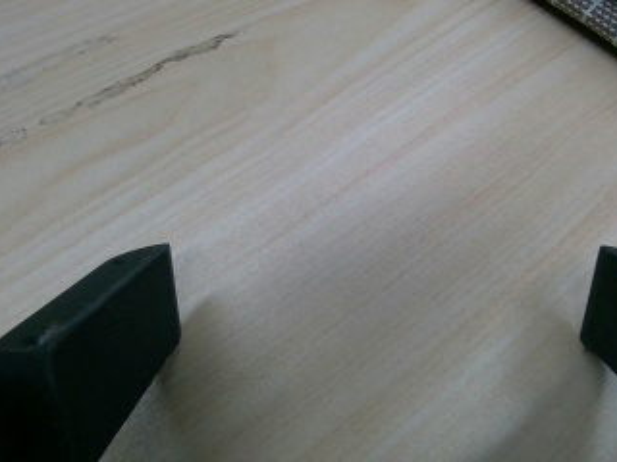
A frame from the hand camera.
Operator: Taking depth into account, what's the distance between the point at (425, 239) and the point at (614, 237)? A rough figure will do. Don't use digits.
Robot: five centimetres
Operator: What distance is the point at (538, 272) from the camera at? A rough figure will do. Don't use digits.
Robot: ten centimetres
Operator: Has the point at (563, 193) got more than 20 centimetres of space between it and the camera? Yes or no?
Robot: no
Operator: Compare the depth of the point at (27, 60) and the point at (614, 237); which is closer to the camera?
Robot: the point at (614, 237)
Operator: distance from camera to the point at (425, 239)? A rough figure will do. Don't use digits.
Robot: eleven centimetres
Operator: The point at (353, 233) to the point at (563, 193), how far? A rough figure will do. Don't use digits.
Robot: six centimetres
